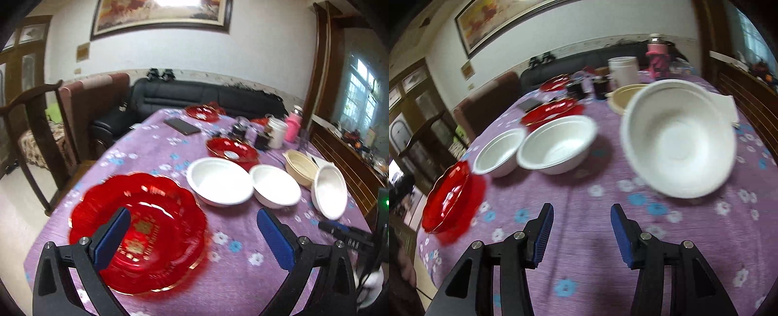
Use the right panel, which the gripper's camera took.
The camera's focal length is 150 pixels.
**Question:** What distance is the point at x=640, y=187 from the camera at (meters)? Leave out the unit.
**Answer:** 0.180

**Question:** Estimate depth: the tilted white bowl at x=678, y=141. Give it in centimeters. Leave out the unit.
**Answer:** 17.4

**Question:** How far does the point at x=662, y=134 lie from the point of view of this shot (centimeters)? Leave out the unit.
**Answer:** 18.4

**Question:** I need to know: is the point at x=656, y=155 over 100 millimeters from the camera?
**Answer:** yes

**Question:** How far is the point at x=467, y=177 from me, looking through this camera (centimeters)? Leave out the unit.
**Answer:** 22.7

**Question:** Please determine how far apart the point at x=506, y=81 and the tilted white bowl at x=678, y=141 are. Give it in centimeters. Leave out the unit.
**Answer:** 189.4

